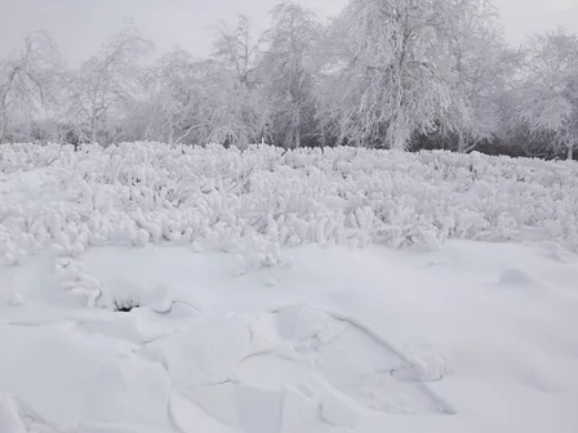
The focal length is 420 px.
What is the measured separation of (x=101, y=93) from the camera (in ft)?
69.8

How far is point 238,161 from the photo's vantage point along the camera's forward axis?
244 inches

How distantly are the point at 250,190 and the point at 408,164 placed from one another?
335 cm

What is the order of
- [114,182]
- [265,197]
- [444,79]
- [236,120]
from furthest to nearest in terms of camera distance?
[236,120] > [444,79] > [114,182] > [265,197]

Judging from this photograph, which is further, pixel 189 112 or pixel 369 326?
pixel 189 112

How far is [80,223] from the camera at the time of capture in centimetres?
339

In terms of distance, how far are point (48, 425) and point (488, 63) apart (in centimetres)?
2587

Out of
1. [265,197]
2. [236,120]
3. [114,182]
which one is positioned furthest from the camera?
[236,120]

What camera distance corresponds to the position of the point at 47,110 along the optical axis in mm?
19773

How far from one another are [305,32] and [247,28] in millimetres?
3572

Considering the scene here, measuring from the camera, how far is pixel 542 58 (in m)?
24.6

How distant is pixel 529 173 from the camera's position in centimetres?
709

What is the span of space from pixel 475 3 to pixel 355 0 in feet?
30.5

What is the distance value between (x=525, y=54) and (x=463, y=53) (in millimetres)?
8450

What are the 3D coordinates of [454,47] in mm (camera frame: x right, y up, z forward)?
(6322, 6500, 16528)

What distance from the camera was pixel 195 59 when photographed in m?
22.0

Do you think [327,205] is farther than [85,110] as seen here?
No

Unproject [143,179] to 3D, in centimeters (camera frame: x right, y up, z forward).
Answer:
(-175, 44, 501)

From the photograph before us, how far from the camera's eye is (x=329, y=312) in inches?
101

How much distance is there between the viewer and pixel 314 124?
22.5 metres

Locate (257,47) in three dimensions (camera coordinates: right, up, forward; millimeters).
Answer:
(-1764, 9298, 23138)

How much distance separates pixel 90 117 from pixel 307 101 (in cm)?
1099

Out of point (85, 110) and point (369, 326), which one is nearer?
point (369, 326)
